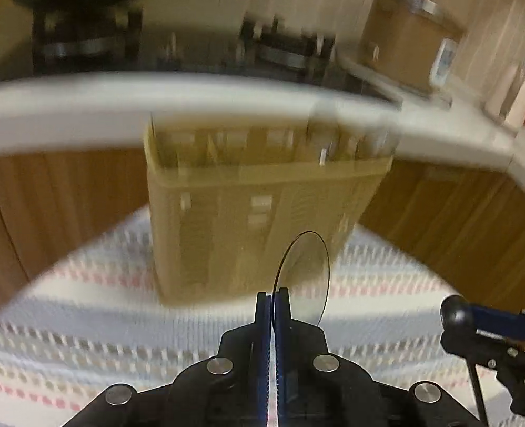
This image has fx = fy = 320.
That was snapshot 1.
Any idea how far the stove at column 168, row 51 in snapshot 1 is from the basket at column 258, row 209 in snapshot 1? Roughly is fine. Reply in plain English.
In the real scene, the stove at column 168, row 51 in snapshot 1 and the basket at column 258, row 209 in snapshot 1 are separated by 32 centimeters, point to point.
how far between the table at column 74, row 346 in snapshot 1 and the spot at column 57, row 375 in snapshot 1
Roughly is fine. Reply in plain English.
Going straight from the table at column 74, row 346 in snapshot 1 to the spot at column 57, row 375 in snapshot 1 covers 3 centimeters.
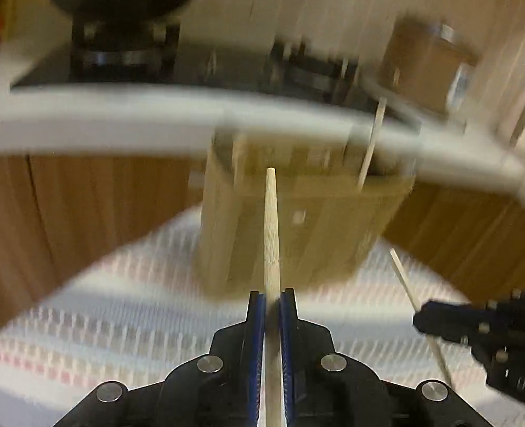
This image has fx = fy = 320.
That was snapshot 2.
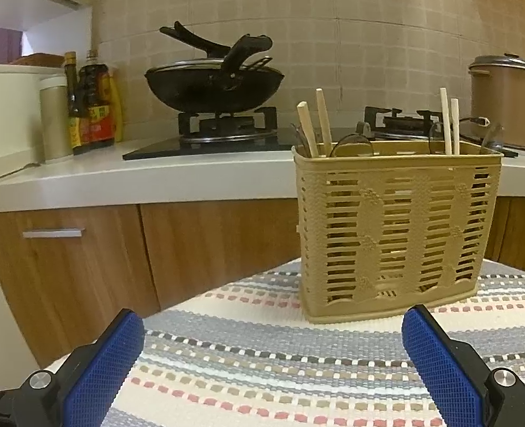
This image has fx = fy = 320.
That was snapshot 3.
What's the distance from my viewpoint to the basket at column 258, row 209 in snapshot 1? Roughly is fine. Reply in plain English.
The depth of the basket at column 258, row 209 in snapshot 1 is 22 centimeters.
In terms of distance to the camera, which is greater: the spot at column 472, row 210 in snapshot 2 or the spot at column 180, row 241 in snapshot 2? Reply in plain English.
Between the spot at column 472, row 210 in snapshot 2 and the spot at column 180, row 241 in snapshot 2, the more distant from the lens is the spot at column 472, row 210 in snapshot 2.
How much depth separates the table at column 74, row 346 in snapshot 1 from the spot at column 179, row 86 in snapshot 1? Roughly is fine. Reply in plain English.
With the table at column 74, row 346 in snapshot 1 set to zero depth, the spot at column 179, row 86 in snapshot 1 sits at 14 centimeters.
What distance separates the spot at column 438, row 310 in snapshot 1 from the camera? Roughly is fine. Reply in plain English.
The depth at the spot at column 438, row 310 in snapshot 1 is 32 centimeters.
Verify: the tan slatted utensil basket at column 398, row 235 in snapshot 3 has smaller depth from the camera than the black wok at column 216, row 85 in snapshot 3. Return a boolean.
true
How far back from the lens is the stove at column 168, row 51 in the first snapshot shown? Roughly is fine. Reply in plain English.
The camera's distance to the stove at column 168, row 51 in the first snapshot shown comes out to 40 centimeters.
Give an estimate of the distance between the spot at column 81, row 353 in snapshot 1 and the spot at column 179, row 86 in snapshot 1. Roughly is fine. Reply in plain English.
The distance separating the spot at column 81, row 353 in snapshot 1 and the spot at column 179, row 86 in snapshot 1 is roughly 31 centimeters.
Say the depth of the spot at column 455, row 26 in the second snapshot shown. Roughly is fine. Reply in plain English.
The estimated depth of the spot at column 455, row 26 in the second snapshot shown from the camera is 93 centimeters.
